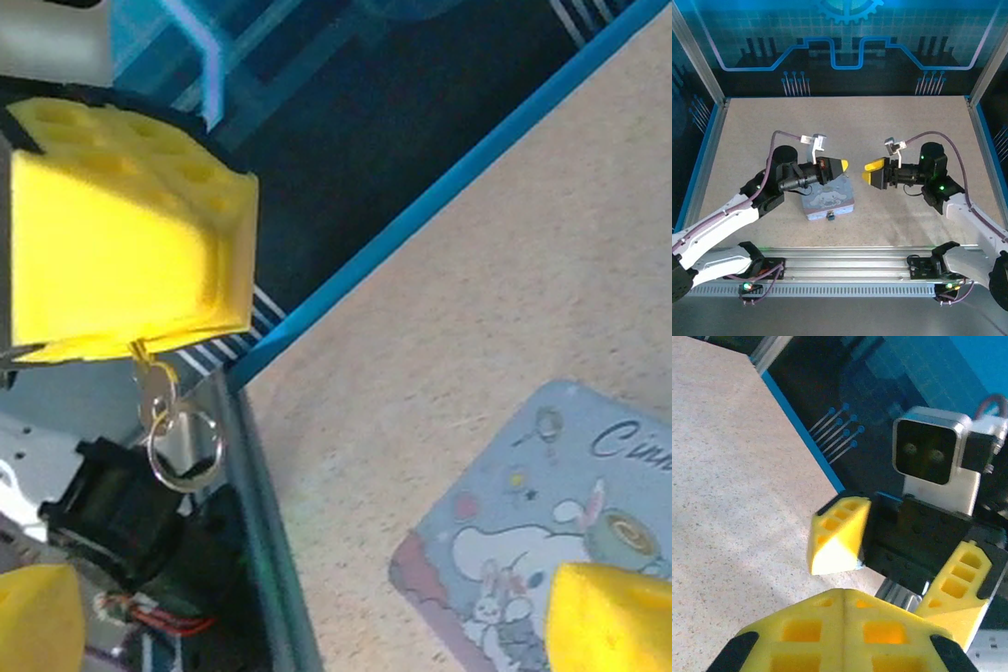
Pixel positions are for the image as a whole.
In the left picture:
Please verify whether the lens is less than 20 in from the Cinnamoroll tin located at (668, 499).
Yes.
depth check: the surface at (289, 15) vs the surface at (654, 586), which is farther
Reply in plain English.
The surface at (289, 15) is the more distant one.
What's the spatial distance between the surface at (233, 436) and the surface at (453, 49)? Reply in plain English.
Roughly 17.8 in in a straight line.
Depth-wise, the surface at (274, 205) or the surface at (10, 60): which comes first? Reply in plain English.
I'd say the surface at (10, 60).
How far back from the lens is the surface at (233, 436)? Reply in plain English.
Estimated at 27.1 in.
